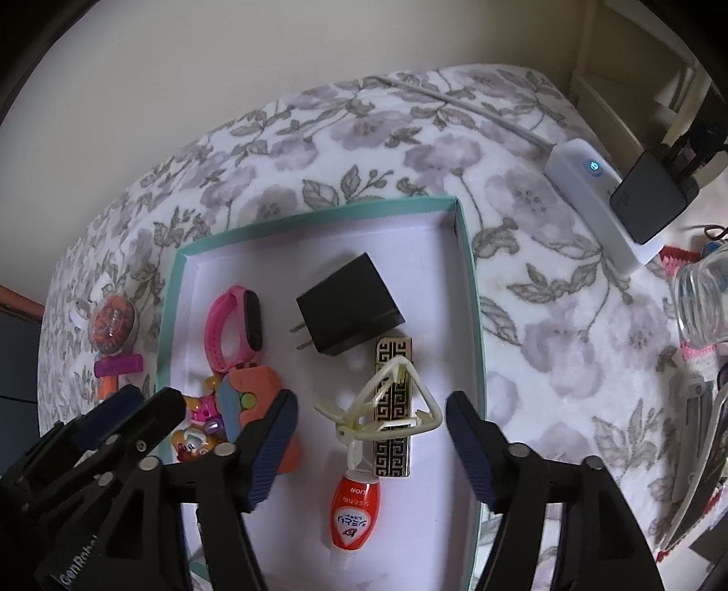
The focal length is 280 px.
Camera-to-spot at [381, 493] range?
Roughly 0.149 metres.

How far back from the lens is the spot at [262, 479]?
Roughly 0.071 metres.

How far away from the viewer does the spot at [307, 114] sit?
Roughly 0.247 metres.

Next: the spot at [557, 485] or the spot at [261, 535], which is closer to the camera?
The spot at [557, 485].

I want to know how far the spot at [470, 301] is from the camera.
Roughly 0.152 metres.

